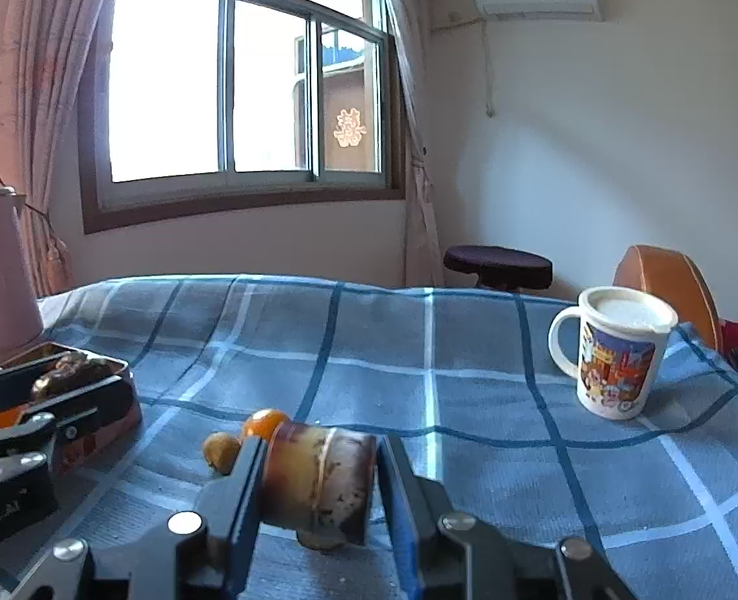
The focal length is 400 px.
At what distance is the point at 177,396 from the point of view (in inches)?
12.25

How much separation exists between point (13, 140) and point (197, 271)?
33.28 inches

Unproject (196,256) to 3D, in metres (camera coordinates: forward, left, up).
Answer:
(1.386, 0.638, 0.175)

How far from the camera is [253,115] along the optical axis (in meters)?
1.600

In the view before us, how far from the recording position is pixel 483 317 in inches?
16.25

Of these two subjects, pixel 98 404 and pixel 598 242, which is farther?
pixel 598 242

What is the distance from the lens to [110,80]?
1.016 metres

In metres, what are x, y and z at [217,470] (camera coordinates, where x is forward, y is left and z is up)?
(0.228, 0.097, -0.110)

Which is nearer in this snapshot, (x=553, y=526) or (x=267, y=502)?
(x=267, y=502)

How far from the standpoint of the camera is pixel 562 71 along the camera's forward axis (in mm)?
1944

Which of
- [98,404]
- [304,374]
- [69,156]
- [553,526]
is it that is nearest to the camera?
[98,404]

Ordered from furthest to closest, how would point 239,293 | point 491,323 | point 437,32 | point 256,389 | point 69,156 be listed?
1. point 437,32
2. point 69,156
3. point 239,293
4. point 491,323
5. point 256,389

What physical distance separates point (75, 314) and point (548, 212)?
2441 mm

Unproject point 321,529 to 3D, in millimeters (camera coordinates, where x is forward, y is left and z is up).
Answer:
(90, 11, -59)

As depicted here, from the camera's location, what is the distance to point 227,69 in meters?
1.382

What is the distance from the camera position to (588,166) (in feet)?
6.673

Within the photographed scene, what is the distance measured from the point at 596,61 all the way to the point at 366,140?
1.571 meters

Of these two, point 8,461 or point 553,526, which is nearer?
point 8,461

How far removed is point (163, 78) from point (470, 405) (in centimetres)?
154.5

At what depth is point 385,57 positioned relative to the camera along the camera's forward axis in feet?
7.088

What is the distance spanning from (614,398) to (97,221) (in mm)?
1351

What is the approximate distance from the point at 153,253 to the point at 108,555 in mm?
1385

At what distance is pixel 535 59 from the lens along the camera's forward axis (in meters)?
2.015
